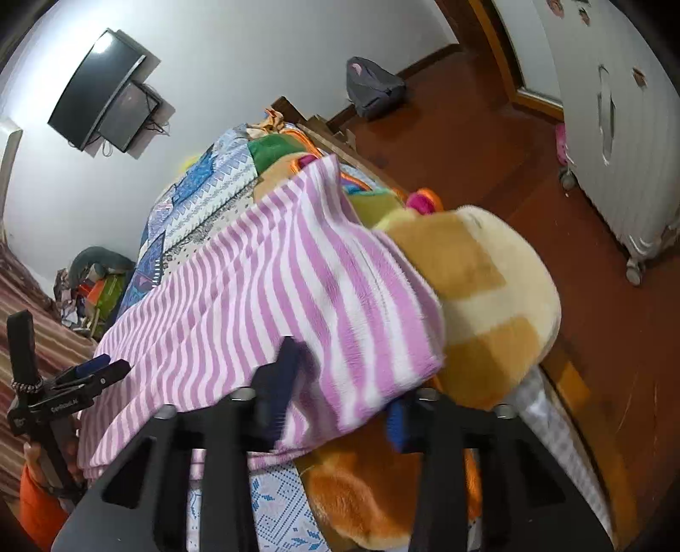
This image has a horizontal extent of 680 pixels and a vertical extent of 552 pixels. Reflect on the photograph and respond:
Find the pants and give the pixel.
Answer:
(238, 297)

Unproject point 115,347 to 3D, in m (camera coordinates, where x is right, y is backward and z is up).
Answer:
(-0.309, -0.276, -0.092)

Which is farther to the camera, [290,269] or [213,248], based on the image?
[213,248]

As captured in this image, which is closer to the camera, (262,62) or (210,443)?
(210,443)

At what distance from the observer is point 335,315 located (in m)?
0.11

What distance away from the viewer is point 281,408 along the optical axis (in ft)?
0.25

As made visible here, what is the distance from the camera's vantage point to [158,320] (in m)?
0.24

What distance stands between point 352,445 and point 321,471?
0.03m

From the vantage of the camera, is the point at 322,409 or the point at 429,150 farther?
the point at 429,150

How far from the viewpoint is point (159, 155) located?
1272mm

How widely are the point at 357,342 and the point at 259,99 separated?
171.0 centimetres

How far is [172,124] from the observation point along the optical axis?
1180 millimetres

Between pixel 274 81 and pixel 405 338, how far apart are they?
173.7 cm

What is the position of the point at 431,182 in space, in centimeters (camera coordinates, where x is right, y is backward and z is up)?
(35.4, -82.2, 35.0)

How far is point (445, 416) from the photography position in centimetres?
6.4

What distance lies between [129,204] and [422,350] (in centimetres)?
202.1

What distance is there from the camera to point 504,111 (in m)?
0.75

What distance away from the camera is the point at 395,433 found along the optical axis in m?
0.07
